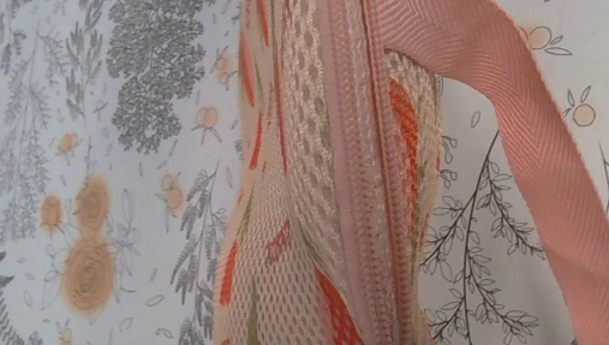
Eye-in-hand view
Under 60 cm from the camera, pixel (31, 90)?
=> Yes.
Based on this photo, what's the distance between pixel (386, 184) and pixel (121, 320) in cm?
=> 25.6
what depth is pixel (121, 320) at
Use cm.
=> 30.0
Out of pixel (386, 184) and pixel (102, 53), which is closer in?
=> pixel (386, 184)
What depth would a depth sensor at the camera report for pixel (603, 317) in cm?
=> 16.5
